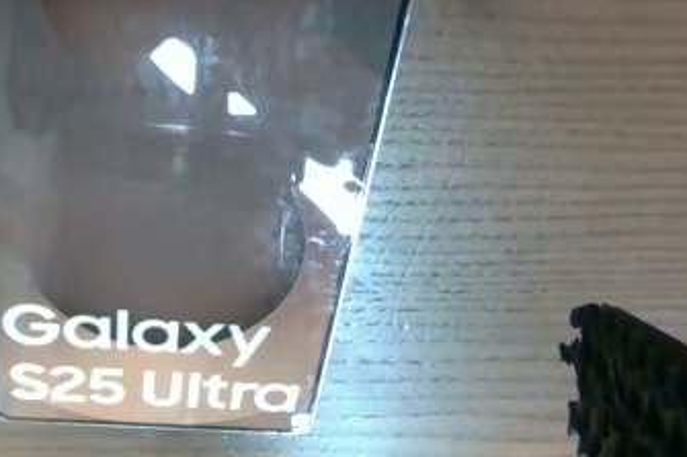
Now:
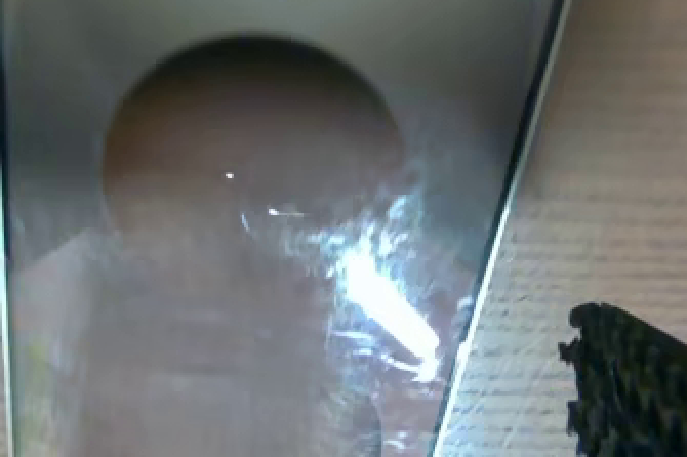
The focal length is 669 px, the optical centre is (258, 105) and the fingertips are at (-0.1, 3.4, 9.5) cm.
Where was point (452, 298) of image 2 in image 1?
[360, 103]
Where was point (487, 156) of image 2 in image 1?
out of view
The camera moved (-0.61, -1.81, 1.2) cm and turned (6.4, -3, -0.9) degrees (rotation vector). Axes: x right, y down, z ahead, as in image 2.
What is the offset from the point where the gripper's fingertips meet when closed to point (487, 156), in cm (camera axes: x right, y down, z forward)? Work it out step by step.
Match in image 1: out of view, so can't triangulate
Estimated depth ≈ 11.0 cm
Right of the camera = (x − centre x) × depth ÷ focal length = (487 − 258) × 11.0 ÷ 669 = 3.8 cm
Down from the camera = (y − centre y) × depth ÷ focal length = (156 − 105) × 11.0 ÷ 669 = 0.8 cm
Offset = (right, down, depth) − fingertips = (3.8, 0.8, 11.0) − (-0.1, 3.4, 9.5) = (3.9, -2.6, 1.5) cm
Between the fingers? no
